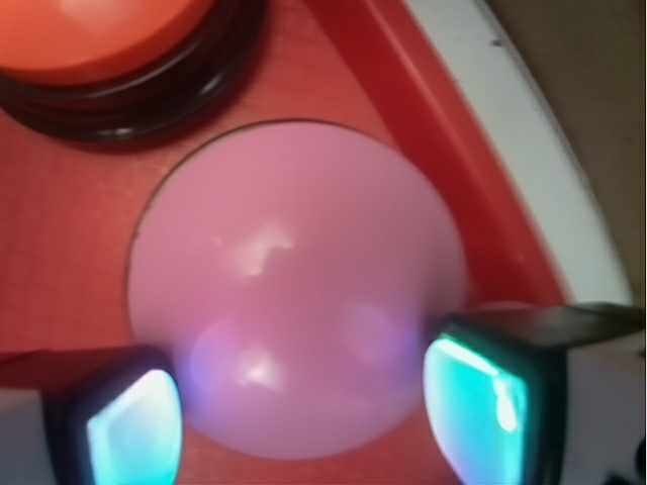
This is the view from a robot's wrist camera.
The camera is separated from the point at (408, 427) by 10.7 cm.
The point at (408, 427) and the point at (641, 144) sit about 11.7 cm from each other.
Measured from the camera, the point at (281, 159) is 6.6 cm away.
Weighing the point at (383, 442) against the point at (310, 411) for camera distance, the nearer is the point at (310, 411).
